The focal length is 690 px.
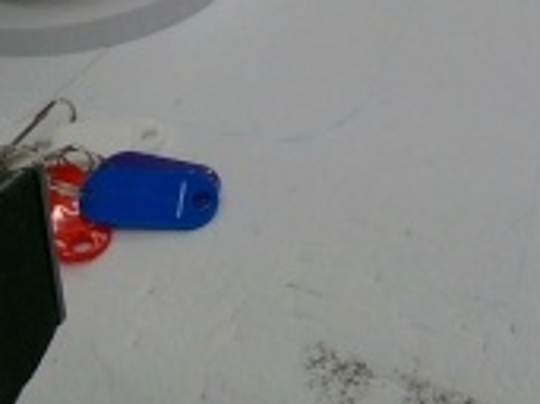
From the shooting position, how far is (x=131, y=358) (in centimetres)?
19.9

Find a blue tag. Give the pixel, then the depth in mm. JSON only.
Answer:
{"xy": [153, 194], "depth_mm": 232}

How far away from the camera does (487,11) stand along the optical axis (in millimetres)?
320

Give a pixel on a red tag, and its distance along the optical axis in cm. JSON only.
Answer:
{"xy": [77, 225], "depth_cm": 23.4}

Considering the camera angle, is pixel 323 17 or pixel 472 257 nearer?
pixel 472 257

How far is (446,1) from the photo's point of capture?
0.330 metres

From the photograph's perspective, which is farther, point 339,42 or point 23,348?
point 339,42

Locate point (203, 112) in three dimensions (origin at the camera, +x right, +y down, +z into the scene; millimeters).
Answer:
(-27, -37, 282)

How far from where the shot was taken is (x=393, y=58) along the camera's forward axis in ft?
0.976

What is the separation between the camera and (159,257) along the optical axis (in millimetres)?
226

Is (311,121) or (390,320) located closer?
(390,320)

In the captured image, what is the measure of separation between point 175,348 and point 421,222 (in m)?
0.088

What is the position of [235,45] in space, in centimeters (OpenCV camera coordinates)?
(-1.6, -7.3, 31.7)

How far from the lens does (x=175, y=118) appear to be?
28.0 cm

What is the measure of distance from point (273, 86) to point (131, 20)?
8.3cm

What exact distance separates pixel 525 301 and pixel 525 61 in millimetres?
130

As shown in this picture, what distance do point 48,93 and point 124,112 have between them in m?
0.041

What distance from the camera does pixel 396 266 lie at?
0.213 meters

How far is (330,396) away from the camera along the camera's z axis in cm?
18.4
